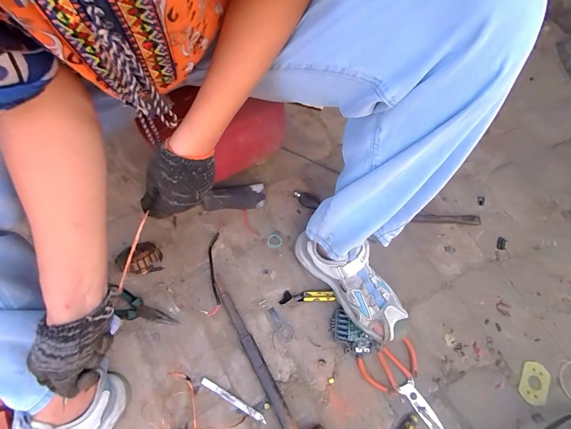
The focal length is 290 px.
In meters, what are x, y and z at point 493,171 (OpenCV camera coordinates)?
(0.507, -0.105, 0.715)

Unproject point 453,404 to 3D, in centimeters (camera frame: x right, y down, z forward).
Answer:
(30.3, 34.3, 52.8)

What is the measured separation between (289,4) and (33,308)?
46.8 centimetres

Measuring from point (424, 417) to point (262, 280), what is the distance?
0.382 metres

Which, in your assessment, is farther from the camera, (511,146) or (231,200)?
(511,146)

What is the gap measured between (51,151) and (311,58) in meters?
0.288

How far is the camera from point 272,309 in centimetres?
59.7

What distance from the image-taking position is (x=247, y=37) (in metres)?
0.312

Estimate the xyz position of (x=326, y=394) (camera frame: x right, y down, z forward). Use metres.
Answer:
(0.075, 0.332, 0.542)

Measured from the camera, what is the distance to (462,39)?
0.252 metres

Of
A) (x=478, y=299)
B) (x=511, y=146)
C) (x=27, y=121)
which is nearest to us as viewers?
(x=27, y=121)

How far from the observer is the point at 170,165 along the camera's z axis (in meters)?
0.350

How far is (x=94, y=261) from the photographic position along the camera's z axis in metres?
0.320

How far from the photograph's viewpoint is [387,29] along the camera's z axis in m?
0.283

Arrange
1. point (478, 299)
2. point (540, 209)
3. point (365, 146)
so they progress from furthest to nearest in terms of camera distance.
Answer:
point (540, 209), point (478, 299), point (365, 146)

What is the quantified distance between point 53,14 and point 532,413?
2.772 feet

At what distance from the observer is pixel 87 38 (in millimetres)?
221

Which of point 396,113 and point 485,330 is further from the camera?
point 485,330

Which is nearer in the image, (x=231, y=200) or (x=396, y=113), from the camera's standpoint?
(x=396, y=113)

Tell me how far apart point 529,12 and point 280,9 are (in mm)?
221

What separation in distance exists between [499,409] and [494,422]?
0.025 m

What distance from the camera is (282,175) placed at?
705 millimetres

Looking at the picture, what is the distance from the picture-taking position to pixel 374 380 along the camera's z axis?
1.796 ft
